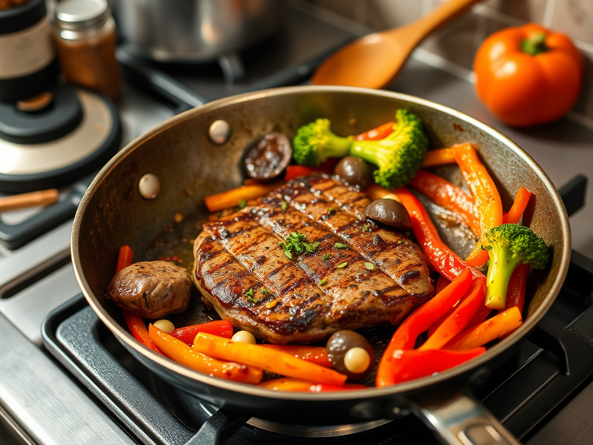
dist the grilled steak @ (x=314, y=276) to the carrot stick @ (x=267, y=360)? A rough figure will do. -> 3 inches
So how far away from us is the grilled steak in this picture? A rough figure will do. -> 20 inches
Tell me how far into the scene the carrot stick @ (x=267, y=360) sits, measured from the camera. A rough figure will do. -> 19 inches
Which sits further from the lens, the orange tomato or the chopped parsley garnish @ (x=297, y=245)? -> The orange tomato
If I'm looking through this camera, how far away is the surface at (x=565, y=368)? A rough figure will do. -> 20 inches
is the camera less than 30 inches away from the broccoli floret @ (x=511, y=257)
True or false? -> True
What's the z-distance of the brown mushroom @ (x=151, y=289) from the camera? A rough figure will do. -> 20 inches
